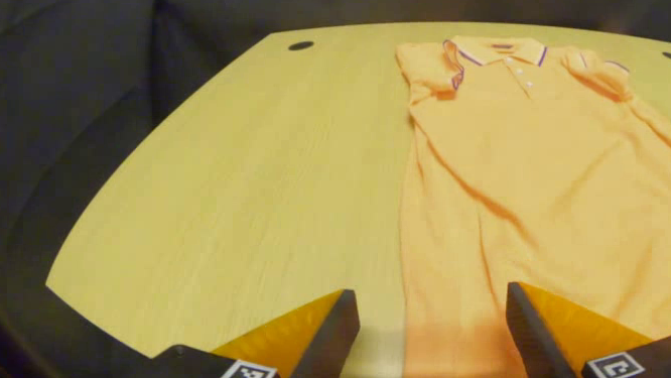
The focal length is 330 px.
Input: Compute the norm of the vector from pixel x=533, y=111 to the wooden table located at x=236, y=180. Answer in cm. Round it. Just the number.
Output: 35
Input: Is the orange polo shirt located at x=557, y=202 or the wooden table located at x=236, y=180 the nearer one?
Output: orange polo shirt
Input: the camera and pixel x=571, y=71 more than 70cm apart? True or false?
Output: false
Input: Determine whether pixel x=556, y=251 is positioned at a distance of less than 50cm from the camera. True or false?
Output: true
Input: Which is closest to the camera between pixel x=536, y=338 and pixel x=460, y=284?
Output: pixel x=536, y=338
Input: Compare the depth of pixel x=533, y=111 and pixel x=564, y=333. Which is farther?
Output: pixel x=533, y=111
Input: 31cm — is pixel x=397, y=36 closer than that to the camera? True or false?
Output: false
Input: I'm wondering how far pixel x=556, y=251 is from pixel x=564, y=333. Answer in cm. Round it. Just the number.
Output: 13
